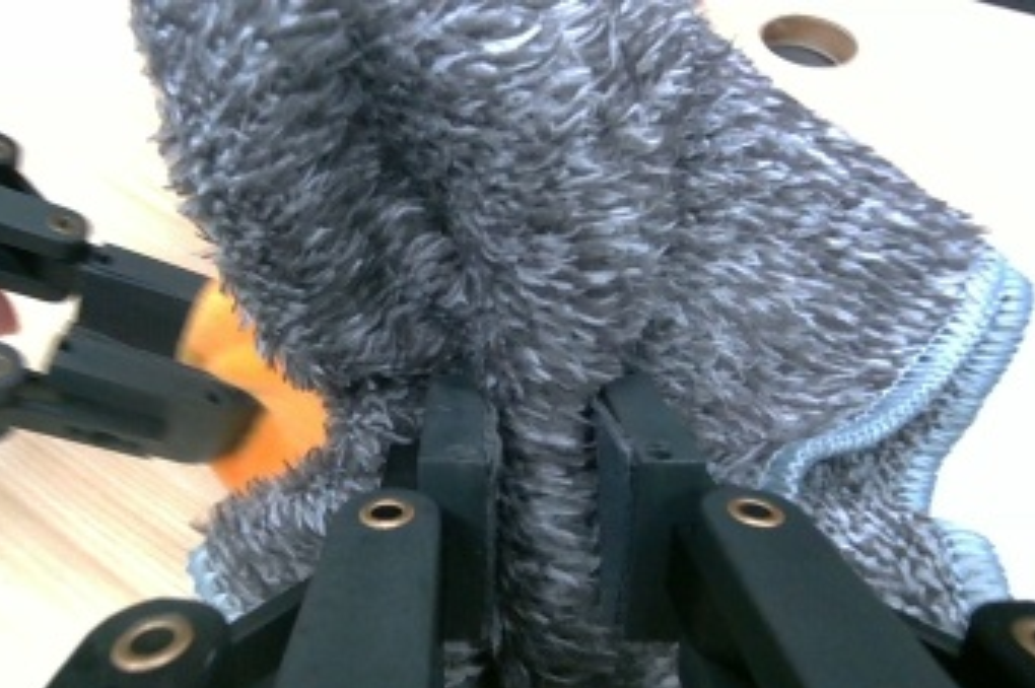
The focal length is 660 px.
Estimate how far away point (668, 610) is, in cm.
7.8
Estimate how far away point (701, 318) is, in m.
0.106
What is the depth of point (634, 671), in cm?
8.6
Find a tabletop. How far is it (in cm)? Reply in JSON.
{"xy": [808, 38], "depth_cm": 35.2}
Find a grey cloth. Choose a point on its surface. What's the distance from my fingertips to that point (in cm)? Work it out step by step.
Where the fingertips would meet: at (526, 403), depth ≈ 11.2 cm
Grey cloth: at (561, 229), depth ≈ 8.4 cm
Ahead = object depth − fingertip depth = 8.4 − 11.2 = -2.8 cm
Right of the fingertips ≈ 0.2 cm
Down from the fingertips ≈ -2.4 cm
Total distance = √(ahead² + right² + down²) = √((-2.8)² + 0.2² + (-2.4)²) = 3.7 cm
